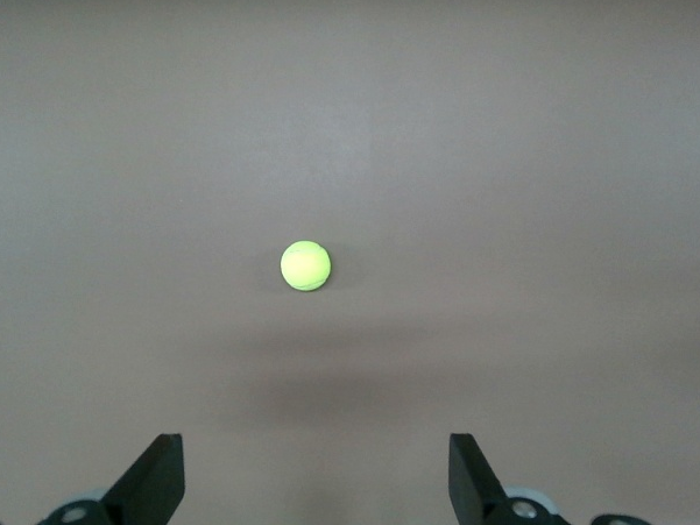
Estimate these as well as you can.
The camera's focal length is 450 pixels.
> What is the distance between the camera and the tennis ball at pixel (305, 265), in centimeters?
59.1 cm.
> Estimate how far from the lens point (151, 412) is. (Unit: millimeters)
653 mm.
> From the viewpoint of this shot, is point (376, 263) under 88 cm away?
Yes.
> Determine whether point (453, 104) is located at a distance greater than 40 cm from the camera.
Yes.
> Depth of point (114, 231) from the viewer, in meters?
0.623 m.
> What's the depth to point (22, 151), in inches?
24.0 in.
